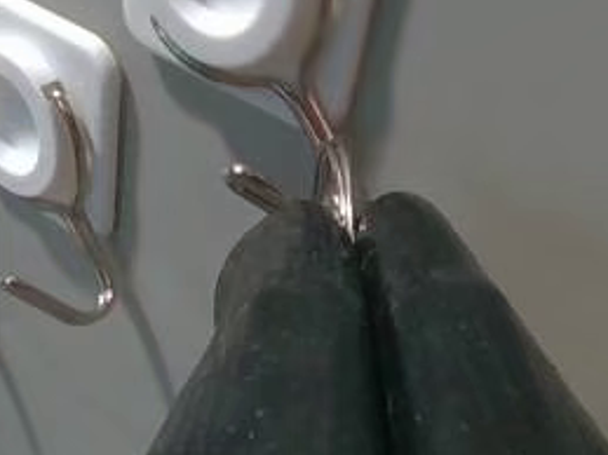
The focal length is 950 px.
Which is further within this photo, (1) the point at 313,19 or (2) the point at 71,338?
(2) the point at 71,338

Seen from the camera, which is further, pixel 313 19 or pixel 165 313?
pixel 165 313

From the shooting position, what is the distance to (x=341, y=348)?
0.232 ft

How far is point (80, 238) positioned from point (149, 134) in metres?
0.033

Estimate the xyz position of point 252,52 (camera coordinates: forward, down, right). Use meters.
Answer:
(0.121, -0.022, -0.007)

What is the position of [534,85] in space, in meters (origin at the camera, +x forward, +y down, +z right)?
(0.107, -0.016, 0.026)

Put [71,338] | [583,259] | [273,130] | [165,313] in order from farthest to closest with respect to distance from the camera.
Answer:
[71,338] → [165,313] → [273,130] → [583,259]

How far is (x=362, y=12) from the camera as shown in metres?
0.116

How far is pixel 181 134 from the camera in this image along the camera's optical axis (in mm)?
147

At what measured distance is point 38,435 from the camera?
0.712 ft

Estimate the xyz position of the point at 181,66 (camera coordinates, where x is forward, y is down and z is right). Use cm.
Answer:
(14.2, -2.4, -1.8)

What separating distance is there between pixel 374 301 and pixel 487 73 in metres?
0.041

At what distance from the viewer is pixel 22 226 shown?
18.8 centimetres

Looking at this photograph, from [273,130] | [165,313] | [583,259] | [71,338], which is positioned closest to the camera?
[583,259]

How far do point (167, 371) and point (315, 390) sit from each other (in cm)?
11.2

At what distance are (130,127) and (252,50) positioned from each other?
0.042m

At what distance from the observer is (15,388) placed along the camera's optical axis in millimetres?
216

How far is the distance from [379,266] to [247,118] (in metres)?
0.056

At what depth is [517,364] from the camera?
0.069 meters

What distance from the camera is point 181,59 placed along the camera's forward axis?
133 mm

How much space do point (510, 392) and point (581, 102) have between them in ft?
0.157

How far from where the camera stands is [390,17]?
11.5 centimetres
